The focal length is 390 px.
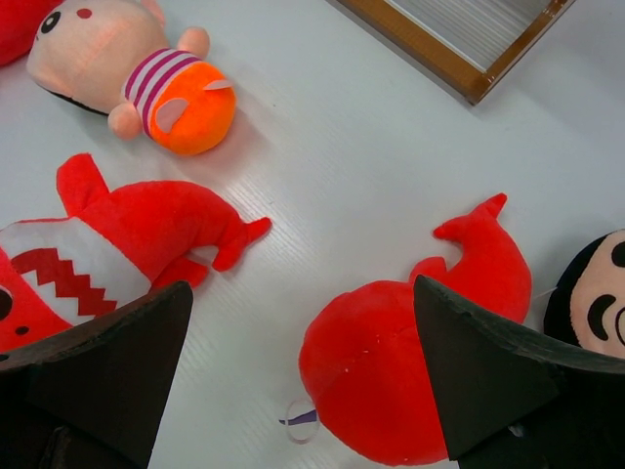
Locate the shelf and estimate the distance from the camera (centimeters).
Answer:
(459, 61), 34.8 centimeters

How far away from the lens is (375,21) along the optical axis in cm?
36.9

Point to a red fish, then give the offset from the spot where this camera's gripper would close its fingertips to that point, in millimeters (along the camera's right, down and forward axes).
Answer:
[391,392], offset (48, 68, 67)

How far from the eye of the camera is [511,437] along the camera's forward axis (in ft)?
0.249

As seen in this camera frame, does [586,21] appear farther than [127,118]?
Yes

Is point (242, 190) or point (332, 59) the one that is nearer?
point (242, 190)

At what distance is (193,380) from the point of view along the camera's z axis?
1.051 ft

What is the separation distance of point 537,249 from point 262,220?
9.50 inches

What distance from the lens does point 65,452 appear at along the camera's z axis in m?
0.076

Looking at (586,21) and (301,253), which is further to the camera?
(586,21)

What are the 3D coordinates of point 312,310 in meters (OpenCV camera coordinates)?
(-0.001, 0.062, 0.329)

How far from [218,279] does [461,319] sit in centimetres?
26.8

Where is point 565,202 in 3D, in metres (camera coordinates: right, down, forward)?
(0.224, -0.031, 0.341)

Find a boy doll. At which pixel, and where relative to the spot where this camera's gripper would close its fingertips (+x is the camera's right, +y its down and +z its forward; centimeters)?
[128, 68], offset (-14.2, -15.3, 15.4)

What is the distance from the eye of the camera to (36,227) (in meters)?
0.257

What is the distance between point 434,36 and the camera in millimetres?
380

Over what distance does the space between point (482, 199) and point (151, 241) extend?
0.279 meters

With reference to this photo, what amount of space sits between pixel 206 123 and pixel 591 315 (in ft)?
1.017

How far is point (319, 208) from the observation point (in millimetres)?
348

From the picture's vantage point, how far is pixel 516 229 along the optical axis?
338 mm
